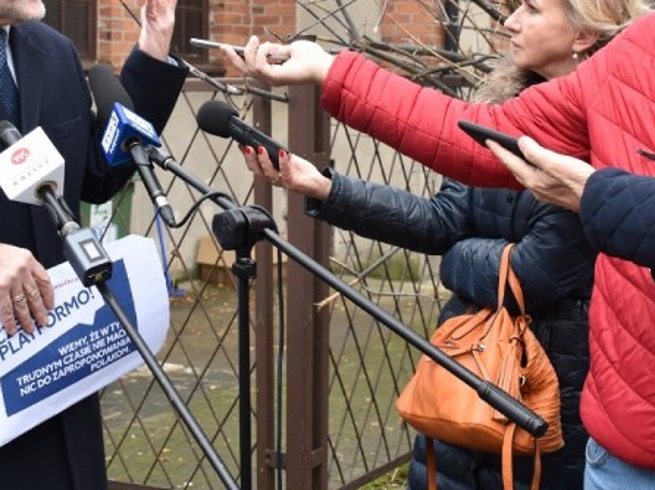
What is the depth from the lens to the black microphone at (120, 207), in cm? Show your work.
Edges: (112, 68), (116, 235)
True span parallel to the image plane ≈ 33.1 cm
Apparent span = √((116 − 112)² + (235 − 68)²) = 167 px
Focal length ≈ 1160 px
Depth = focal length × true span / apparent span = 1160 × 33.1 / 167 = 229.9 cm
